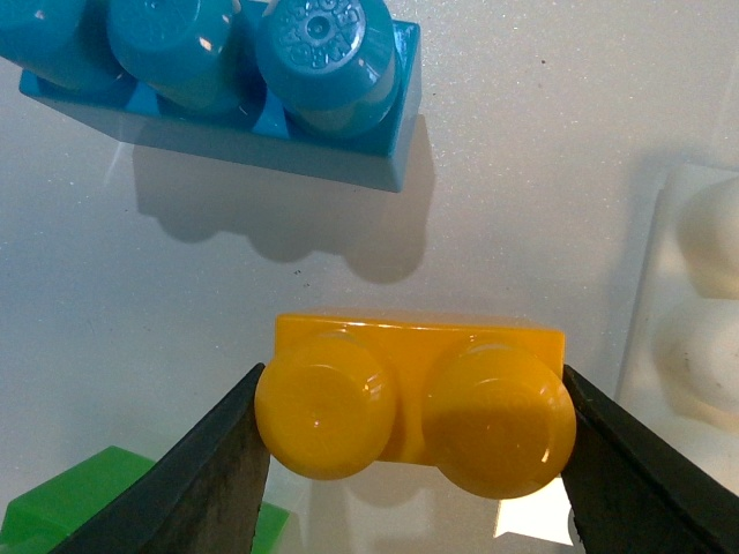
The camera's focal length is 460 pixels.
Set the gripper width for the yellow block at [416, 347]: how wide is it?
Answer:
about 29 mm
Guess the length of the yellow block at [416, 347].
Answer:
about 57 mm
